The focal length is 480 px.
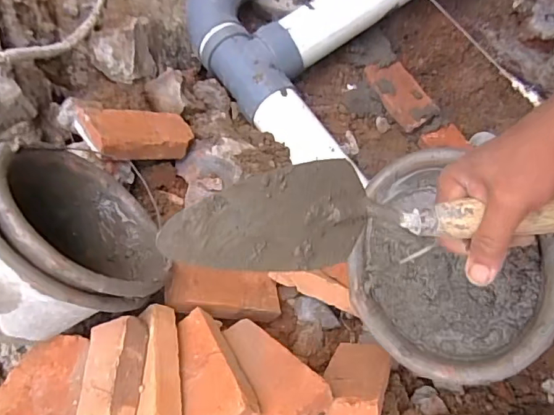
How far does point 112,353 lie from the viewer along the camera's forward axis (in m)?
0.615

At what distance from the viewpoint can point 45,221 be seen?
760mm

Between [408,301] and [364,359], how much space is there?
23.4 centimetres

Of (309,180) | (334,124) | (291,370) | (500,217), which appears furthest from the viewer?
(334,124)

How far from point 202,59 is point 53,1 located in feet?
1.056

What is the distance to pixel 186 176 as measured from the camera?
0.921 metres

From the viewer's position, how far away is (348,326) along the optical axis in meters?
0.844

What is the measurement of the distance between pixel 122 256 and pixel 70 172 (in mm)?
143

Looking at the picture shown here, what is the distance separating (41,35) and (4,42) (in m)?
0.132

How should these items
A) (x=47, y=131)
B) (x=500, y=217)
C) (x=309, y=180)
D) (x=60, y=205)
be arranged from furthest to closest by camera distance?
(x=47, y=131)
(x=60, y=205)
(x=309, y=180)
(x=500, y=217)

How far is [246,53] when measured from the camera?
1075 millimetres

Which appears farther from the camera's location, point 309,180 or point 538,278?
point 538,278

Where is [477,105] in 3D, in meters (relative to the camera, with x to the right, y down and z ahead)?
(0.564, -0.281, 1.308)

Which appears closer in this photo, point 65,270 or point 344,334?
point 65,270

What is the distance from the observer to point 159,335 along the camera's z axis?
0.638m

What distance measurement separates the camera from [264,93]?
1.029m

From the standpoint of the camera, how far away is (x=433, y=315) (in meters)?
0.527

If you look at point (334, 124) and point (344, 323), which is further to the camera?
point (334, 124)

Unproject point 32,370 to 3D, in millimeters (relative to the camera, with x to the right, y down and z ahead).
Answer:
(-320, 220, 652)

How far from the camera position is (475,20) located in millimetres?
1338

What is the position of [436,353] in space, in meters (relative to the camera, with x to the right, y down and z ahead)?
(0.191, 0.174, 0.534)

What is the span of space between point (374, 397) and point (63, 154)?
0.549 metres

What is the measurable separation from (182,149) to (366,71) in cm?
53.2
